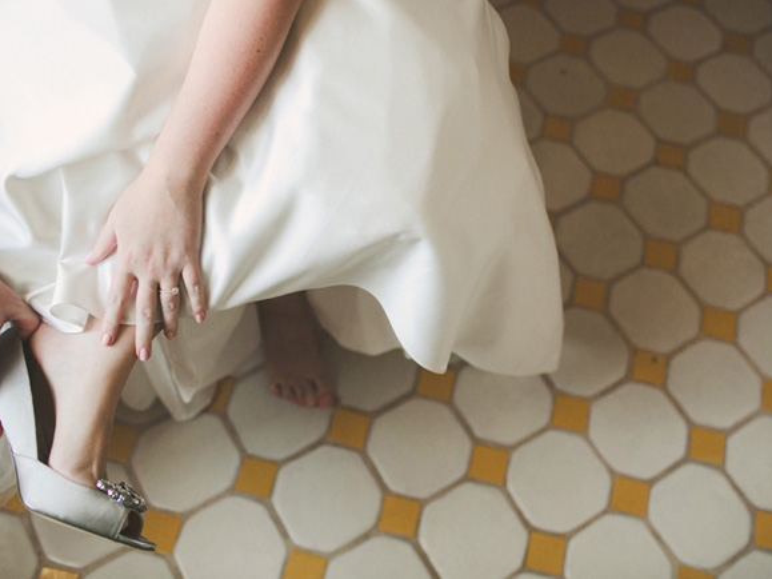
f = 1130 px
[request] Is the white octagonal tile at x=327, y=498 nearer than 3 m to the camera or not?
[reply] yes
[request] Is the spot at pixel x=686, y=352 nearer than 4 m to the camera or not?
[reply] yes
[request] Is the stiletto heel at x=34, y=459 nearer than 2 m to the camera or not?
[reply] yes
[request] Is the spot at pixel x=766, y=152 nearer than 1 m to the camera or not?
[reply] no
